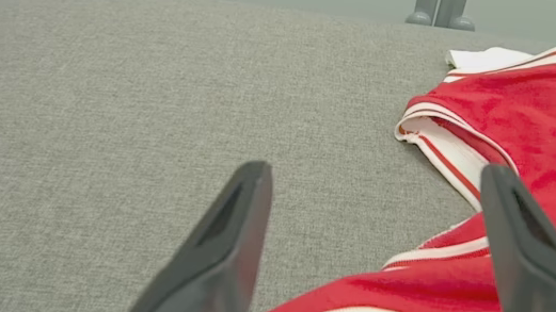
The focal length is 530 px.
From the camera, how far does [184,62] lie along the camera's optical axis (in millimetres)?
367

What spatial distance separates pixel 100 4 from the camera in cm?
44.7

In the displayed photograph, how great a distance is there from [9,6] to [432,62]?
33.7 cm

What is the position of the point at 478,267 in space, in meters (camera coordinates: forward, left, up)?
(0.200, -0.081, -0.045)

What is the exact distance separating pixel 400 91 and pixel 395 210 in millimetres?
114

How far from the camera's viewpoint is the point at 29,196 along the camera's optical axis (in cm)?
27.0

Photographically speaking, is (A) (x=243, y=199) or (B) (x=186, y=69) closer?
(A) (x=243, y=199)

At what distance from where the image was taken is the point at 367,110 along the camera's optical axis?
32.6 cm

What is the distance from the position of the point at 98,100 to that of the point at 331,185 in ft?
0.502

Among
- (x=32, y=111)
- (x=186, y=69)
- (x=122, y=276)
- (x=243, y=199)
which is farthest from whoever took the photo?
(x=186, y=69)

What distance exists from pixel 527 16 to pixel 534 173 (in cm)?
58.1

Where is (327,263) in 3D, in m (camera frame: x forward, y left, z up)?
(0.237, -0.023, -0.049)

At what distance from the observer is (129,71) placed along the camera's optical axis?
0.355 m

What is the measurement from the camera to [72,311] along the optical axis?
0.224 m

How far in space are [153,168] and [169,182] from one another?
0.014 m

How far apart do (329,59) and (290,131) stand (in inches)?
3.72

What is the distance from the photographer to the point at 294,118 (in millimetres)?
317

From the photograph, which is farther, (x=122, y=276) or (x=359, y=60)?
(x=359, y=60)

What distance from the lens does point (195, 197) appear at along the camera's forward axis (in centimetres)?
26.7

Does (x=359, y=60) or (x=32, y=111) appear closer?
(x=32, y=111)

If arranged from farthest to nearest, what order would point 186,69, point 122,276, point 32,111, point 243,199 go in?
point 186,69 → point 32,111 → point 122,276 → point 243,199

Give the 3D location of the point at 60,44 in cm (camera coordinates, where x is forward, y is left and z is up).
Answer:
(38.5, 14.8, 7.8)

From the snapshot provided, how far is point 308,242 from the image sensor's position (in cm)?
24.6
